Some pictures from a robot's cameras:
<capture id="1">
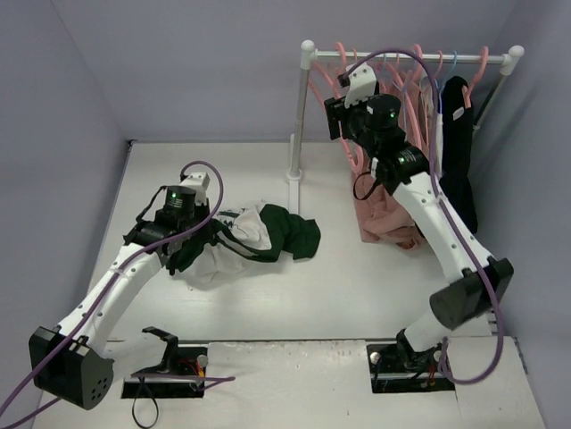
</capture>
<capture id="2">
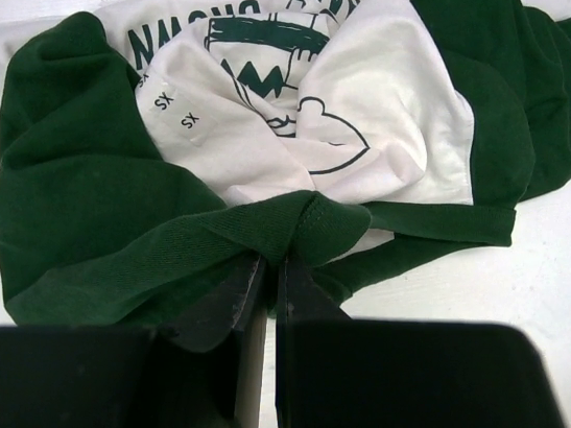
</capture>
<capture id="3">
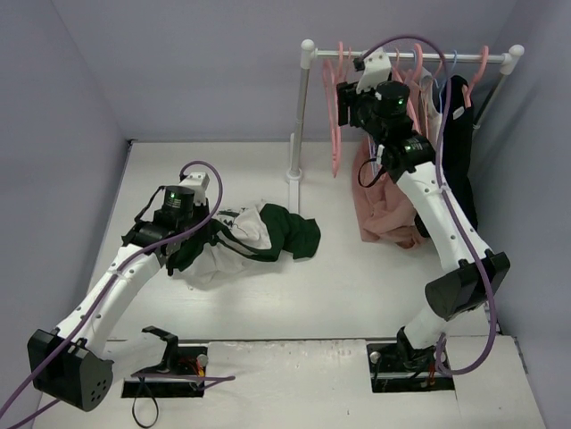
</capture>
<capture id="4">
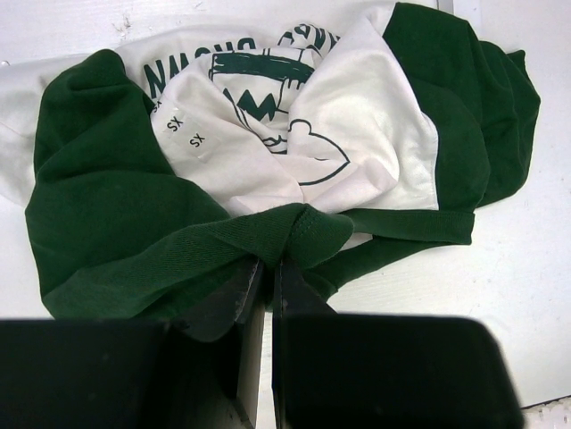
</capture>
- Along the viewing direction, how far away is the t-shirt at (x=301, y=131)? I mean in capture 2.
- 253 mm
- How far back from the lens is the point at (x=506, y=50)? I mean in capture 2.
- 269 mm
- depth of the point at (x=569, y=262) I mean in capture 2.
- 352 mm
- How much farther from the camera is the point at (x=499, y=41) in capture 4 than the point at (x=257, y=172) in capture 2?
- 87 mm
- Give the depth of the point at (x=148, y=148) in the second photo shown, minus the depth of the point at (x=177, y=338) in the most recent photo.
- 193 mm
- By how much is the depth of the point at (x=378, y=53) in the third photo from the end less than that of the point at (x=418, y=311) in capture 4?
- 98 mm
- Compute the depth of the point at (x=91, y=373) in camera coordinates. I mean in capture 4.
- 32 mm
